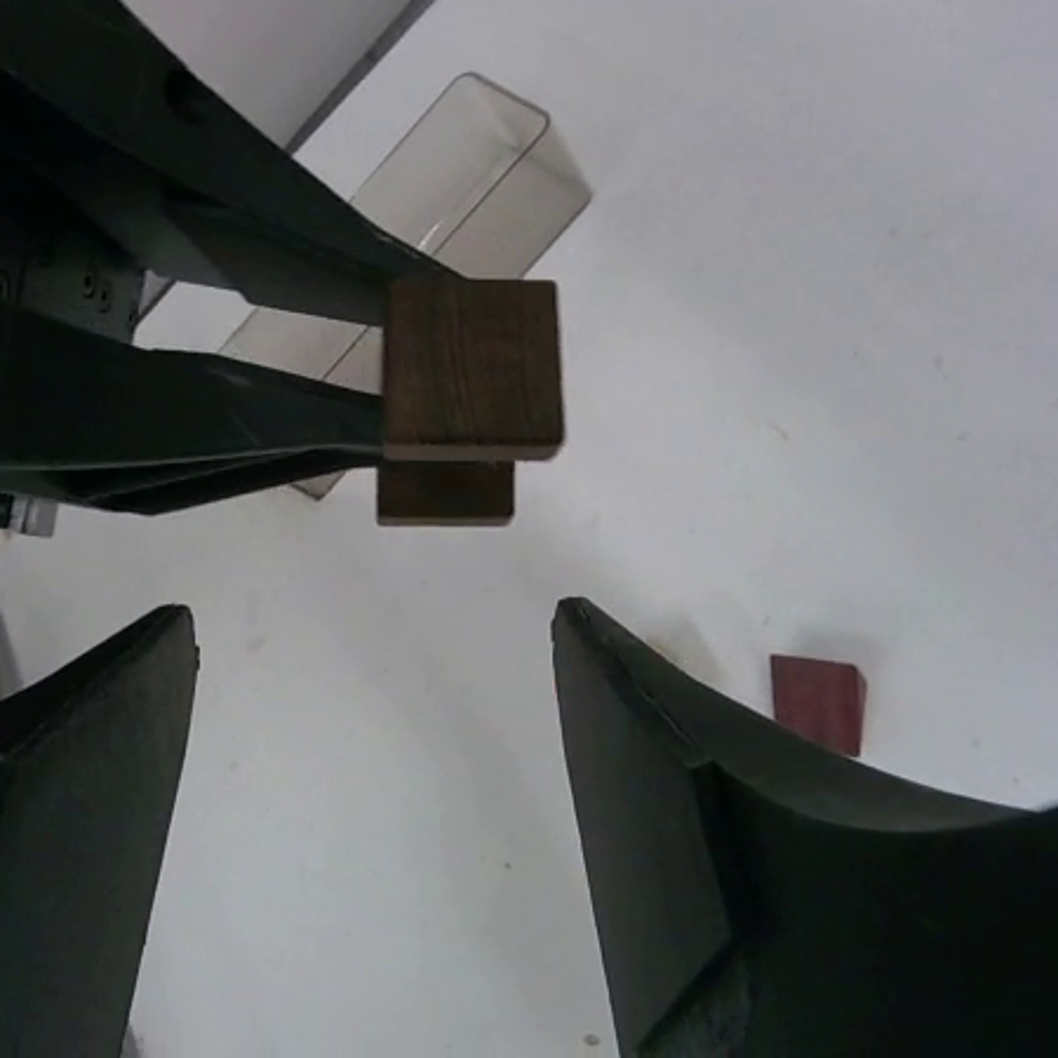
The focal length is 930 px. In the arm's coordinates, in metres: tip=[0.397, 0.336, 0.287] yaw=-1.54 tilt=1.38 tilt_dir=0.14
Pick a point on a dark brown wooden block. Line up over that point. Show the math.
Dark brown wooden block: at (473, 377)
Going straight down, the gripper lands at: (735, 824)
Gap right in the picture ≈ 0.021 m (measured parallel to the ground, though from here the point appears left of the landing spot)
Gap up in the picture ≈ 0.036 m
Picture right, in the arm's axes = (cos(yaw), sin(yaw)) = (cos(-1.54), sin(-1.54)) = (0.031, -1.000)
Picture up, in the arm's axes = (-sin(yaw), cos(yaw)) = (1.000, 0.031)
Move = gap right * picture right + gap up * picture up = 0.021 * (0.031, -1.000) + 0.036 * (1.000, 0.031) = (0.037, -0.020) m
Target = tip + move = (0.397, 0.336) + (0.037, -0.020) = (0.434, 0.316) m
Length of the move = sqrt(0.037^2 + (-0.020)^2) = 0.042 m
Lined up already (within 0.02 m)? 0.042 >= 0.02, so no
